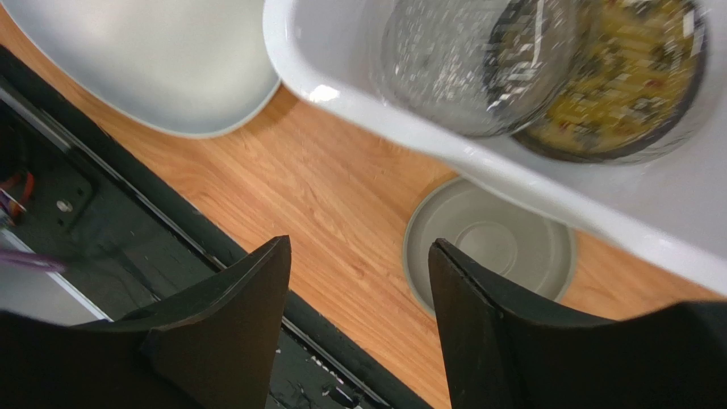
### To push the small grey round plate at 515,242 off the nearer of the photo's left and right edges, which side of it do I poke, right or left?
Left.

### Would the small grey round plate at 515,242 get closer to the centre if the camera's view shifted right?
Yes.

